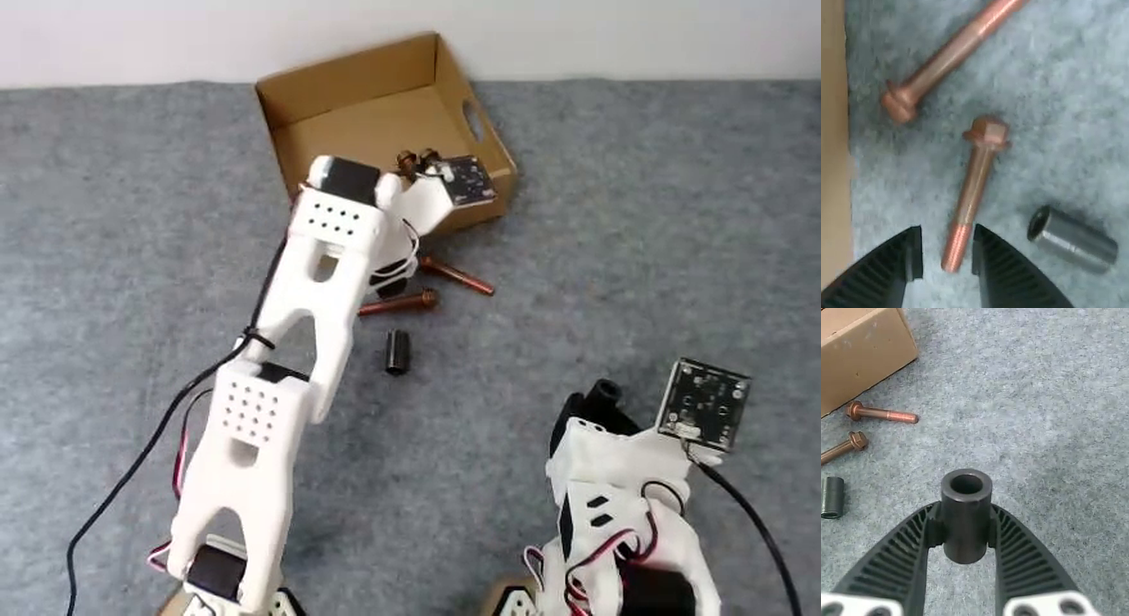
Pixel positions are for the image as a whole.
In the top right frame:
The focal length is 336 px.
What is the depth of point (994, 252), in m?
0.11
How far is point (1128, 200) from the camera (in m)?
0.15
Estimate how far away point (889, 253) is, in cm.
11.4
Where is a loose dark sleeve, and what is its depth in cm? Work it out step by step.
Location: (1071, 239)
Opposite edges: (1064, 258), (1082, 222)
Span in the image = sqrt((1082 - 1064)^2 + (258 - 222)^2) = 40 px
Real span ≈ 1.7 cm
Depth = focal length * real span / span in the image = 336 * 1.7 / 40 = 14.3 cm
